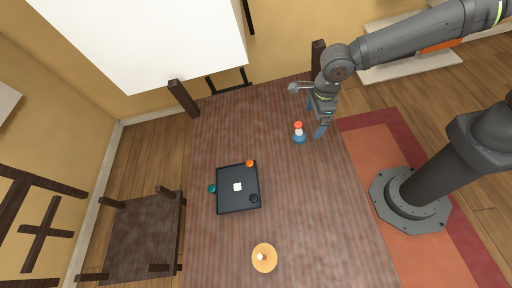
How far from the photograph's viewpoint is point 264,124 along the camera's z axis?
1010 millimetres

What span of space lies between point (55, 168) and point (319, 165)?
202.4 centimetres

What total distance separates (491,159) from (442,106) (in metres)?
1.338

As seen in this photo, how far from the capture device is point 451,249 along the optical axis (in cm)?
120.8

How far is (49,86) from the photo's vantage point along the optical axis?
5.598 feet

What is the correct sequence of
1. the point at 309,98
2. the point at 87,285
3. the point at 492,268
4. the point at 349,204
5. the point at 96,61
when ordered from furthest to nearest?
the point at 87,285 → the point at 492,268 → the point at 96,61 → the point at 349,204 → the point at 309,98

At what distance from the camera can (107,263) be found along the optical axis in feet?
3.736

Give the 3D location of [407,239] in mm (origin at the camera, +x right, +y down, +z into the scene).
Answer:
(954, 602, 1278)

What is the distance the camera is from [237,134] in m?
1.016

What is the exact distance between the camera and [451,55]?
74.03 inches

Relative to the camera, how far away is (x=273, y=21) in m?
1.614

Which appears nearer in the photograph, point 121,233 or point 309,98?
point 309,98

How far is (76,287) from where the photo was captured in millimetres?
1590

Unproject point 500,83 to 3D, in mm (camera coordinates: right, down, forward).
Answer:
(2027, -502, 1682)

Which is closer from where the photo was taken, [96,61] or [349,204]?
[349,204]

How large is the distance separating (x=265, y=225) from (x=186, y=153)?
4.853 ft

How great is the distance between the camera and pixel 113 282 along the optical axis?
1080mm

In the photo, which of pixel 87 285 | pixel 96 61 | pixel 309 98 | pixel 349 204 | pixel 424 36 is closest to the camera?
pixel 424 36

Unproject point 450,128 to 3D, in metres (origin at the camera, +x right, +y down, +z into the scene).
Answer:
(0.763, -0.061, 0.796)

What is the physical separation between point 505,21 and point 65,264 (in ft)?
13.928

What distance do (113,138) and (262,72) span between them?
5.724 ft

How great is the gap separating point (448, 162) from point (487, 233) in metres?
0.830

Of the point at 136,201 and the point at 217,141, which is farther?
the point at 136,201
